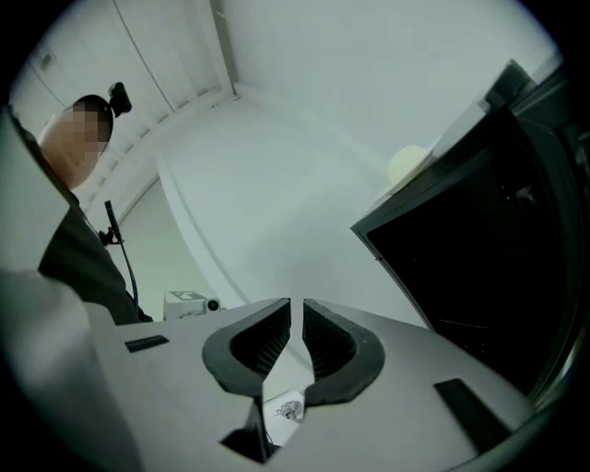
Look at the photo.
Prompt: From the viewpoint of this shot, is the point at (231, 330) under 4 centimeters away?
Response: No.

